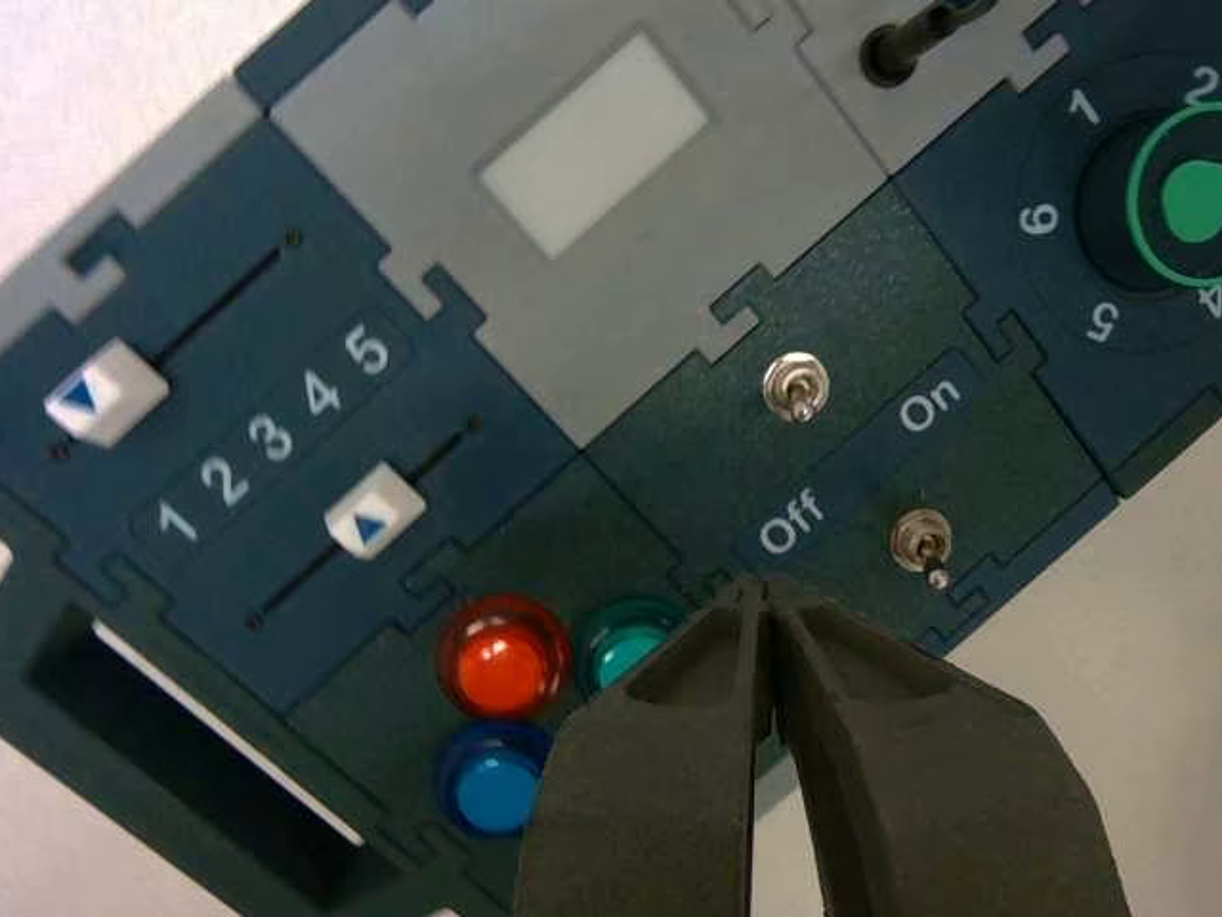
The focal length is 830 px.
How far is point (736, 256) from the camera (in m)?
0.197
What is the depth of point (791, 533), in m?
0.213
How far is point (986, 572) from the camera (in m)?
0.224
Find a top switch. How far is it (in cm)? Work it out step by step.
Position in the image: (785, 388)
Edge pixels: (796, 352), (796, 421)
Span in pixels = 421 − 352 = 69 px
Real span ≈ 1.7 cm
Distance = focal length × real span ÷ span in pixels = 830 × 1.7 ÷ 69 = 20.4 cm
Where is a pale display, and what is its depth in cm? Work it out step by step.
Position in the image: (596, 144)
Edge pixels: (514, 218), (676, 75)
Span in pixels = √((676 − 514)² + (218 − 75)²) = 216 px
Real span ≈ 4.9 cm
Distance = focal length × real span ÷ span in pixels = 830 × 4.9 ÷ 216 = 18.8 cm
